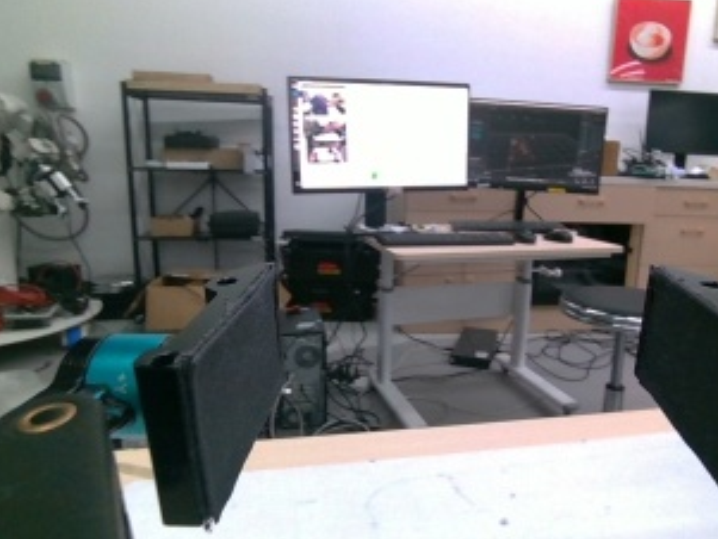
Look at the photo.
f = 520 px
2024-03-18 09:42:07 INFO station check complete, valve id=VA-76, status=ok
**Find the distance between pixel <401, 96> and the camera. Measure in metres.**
Approx. 1.72 metres

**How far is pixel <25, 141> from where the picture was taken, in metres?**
Approx. 2.66 metres

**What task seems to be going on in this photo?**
No clear task is under way; the open gripper is just held over a mostly bare table.

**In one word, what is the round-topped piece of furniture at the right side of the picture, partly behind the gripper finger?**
Stool

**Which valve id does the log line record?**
VA-76

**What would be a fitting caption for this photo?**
A robot gripper's view across a cluttered lab or office workspace.

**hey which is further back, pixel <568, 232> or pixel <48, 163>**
Pixel <48, 163>

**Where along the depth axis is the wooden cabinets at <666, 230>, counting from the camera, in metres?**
Approx. 2.65 metres

